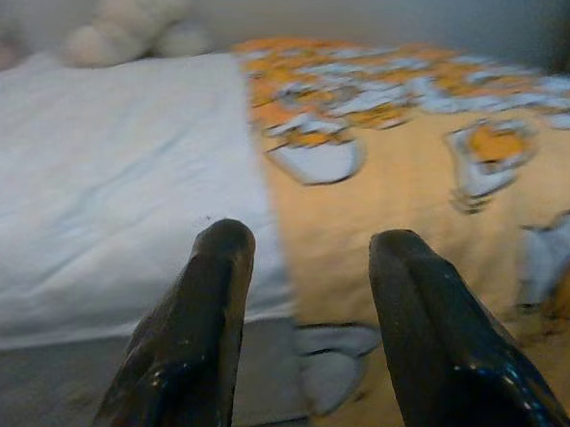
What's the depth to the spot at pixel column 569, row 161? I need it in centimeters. 55.1 centimeters from the camera.
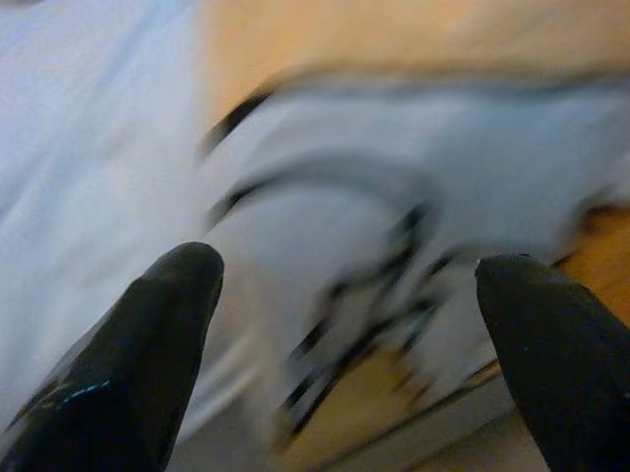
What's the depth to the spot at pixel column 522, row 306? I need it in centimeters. 8.0 centimeters from the camera.
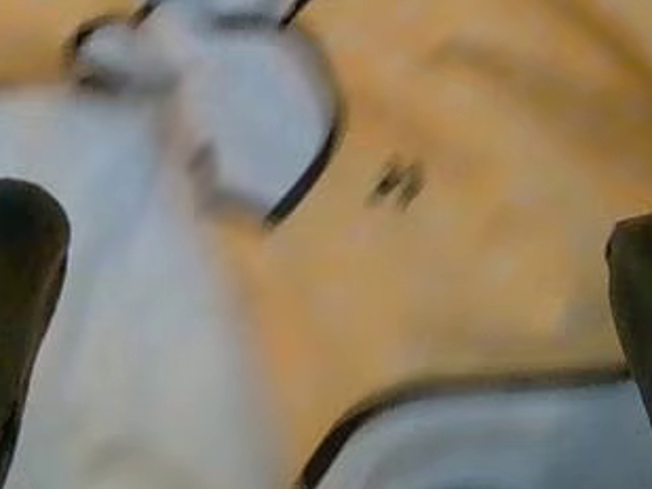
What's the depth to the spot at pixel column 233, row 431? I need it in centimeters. 23.5 centimeters from the camera.
